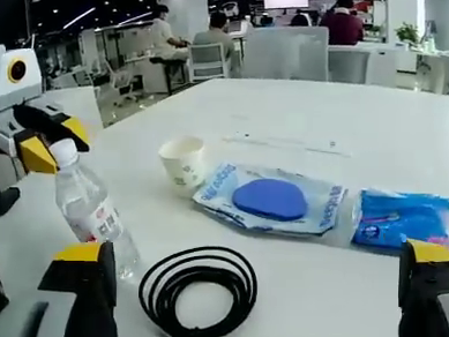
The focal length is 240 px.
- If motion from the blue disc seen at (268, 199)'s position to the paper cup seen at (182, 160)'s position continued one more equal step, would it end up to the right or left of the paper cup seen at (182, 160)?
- left
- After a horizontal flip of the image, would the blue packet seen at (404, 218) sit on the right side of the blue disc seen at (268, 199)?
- no
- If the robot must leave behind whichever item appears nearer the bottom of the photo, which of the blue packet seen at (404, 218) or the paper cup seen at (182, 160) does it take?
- the paper cup
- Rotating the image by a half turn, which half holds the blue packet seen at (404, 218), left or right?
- left
